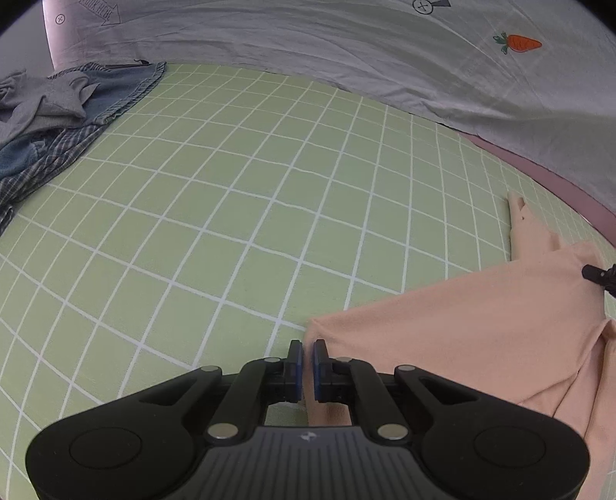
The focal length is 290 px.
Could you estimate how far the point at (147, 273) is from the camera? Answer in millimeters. Approx. 175 mm
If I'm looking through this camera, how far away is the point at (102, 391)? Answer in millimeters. Approx. 132 mm
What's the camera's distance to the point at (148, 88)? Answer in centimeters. Approx. 29.9 cm
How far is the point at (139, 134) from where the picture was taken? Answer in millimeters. Approx. 248 mm
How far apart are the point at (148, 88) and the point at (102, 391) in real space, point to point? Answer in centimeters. Approx. 39.6 cm
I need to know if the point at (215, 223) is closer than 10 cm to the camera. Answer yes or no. No
